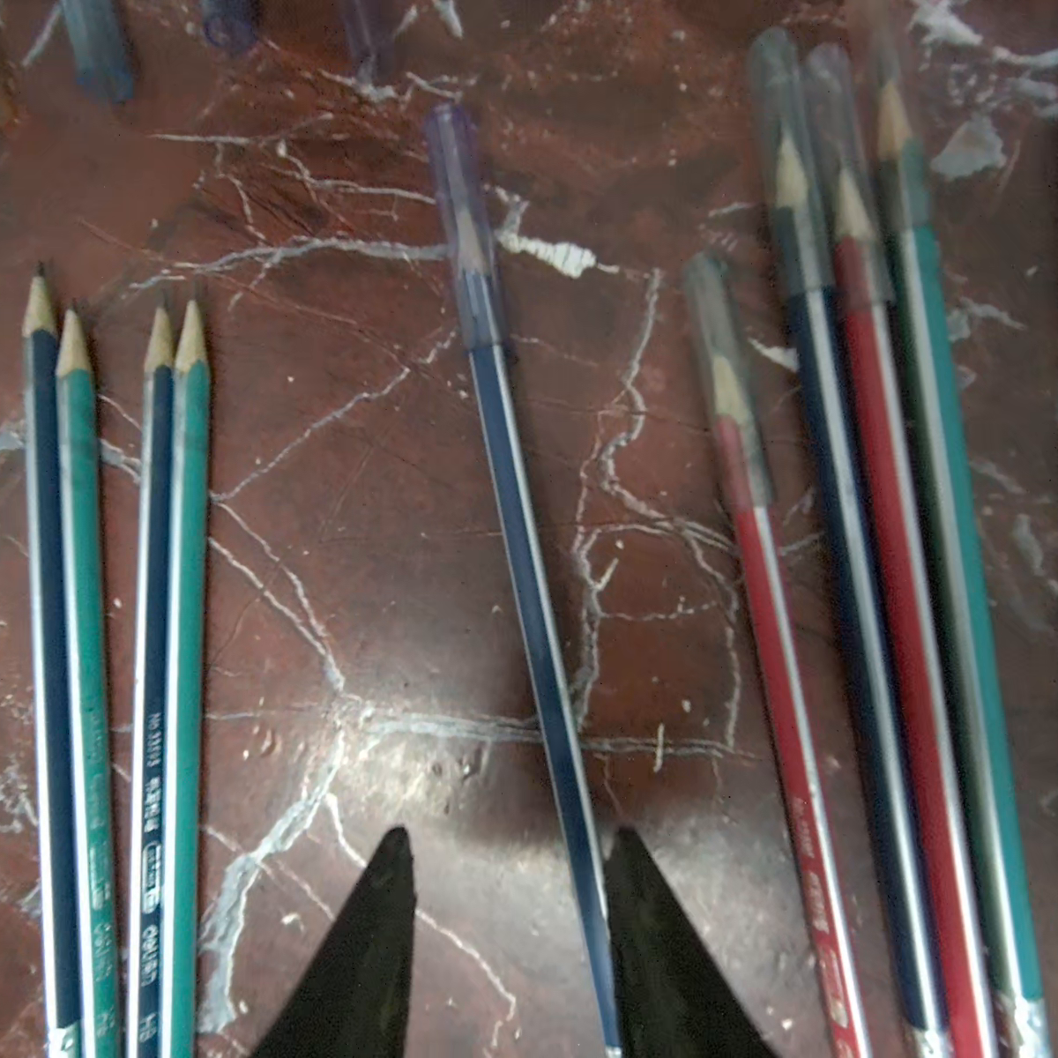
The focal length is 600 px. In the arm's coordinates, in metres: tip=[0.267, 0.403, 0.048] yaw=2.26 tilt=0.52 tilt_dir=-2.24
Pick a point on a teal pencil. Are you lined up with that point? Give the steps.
Teal pencil: at (77, 398)
Where the gripper would land: (529, 780)
Offset right in the picture ≈ -0.104 m
Offset up in the picture ≈ 0.078 m
Picture right, in the arm's axes = (cos(yaw), sin(yaw)) = (cos(2.26), sin(2.26)) = (-0.636, 0.772)
Picture up, in the arm's axes = (-sin(yaw), cos(yaw)) = (-0.772, -0.636)
Move = offset right * picture right + offset up * picture up = -0.104 * (-0.636, 0.772) + 0.078 * (-0.772, -0.636) = (0.006, -0.130) m
New position = tip + move = (0.267, 0.403) + (0.006, -0.130) = (0.273, 0.273) m
Distance to move = sqrt(0.006^2 + (-0.130)^2) = 0.130 m
Lined up (within 0.02 m)? 0.130 >= 0.02, so no
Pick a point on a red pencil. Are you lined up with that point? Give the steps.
Red pencil: at (747, 490)
Where the gripper would land: (529, 780)
Offset right in the picture ≈ 0.042 m
Offset up in the picture ≈ 0.057 m
Picture right, in the arm's axes = (cos(yaw), sin(yaw)) = (cos(2.26), sin(2.26)) = (-0.636, 0.772)
Picture up, in the arm's axes = (-sin(yaw), cos(yaw)) = (-0.772, -0.636)
Move = offset right * picture right + offset up * picture up = 0.042 * (-0.636, 0.772) + 0.057 * (-0.772, -0.636) = (-0.071, -0.004) m
New position = tip + move = (0.267, 0.403) + (-0.071, -0.004) = (0.196, 0.399) m
Distance to move = sqrt((-0.071)^2 + (-0.004)^2) = 0.071 m
Lined up (within 0.02 m)? 0.071 >= 0.02, so no
